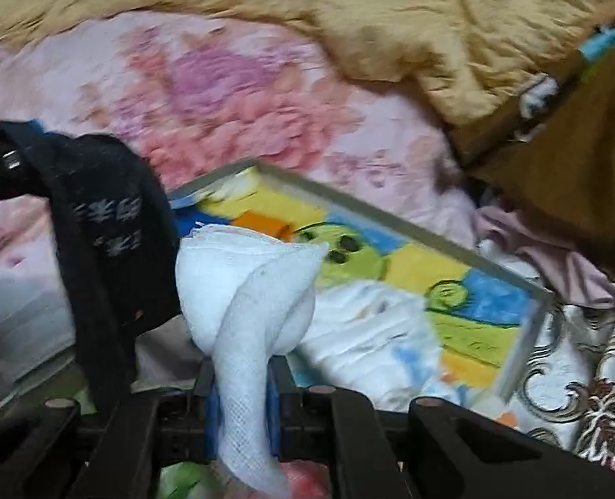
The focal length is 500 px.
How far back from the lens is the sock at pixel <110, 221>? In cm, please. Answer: It's 13.3 centimetres away.
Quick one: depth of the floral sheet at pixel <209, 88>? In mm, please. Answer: It's about 620 millimetres away.
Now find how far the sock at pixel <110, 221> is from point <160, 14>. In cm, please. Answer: They're about 66.0 centimetres apart.
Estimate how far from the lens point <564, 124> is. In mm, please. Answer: Estimated at 431 millimetres.
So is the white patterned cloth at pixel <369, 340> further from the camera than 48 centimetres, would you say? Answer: no
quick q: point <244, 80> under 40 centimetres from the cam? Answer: no
